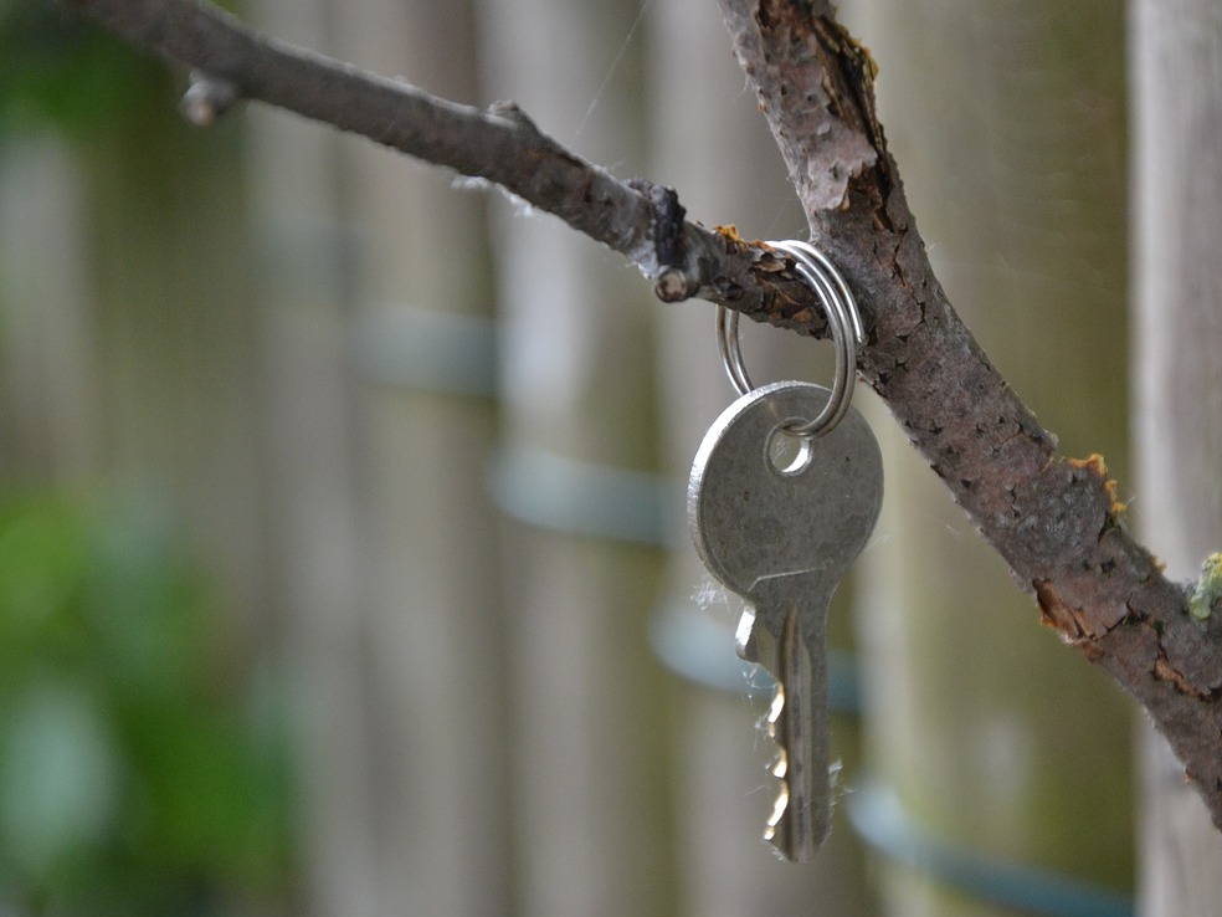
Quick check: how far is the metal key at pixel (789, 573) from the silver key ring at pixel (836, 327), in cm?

~3.6cm

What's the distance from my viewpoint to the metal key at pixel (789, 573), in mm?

~263mm

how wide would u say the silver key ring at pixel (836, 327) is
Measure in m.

~0.020m

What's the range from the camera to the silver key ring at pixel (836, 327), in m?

~0.238m

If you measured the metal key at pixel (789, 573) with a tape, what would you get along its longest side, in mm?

~53mm

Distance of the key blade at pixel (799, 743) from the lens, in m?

~0.263m

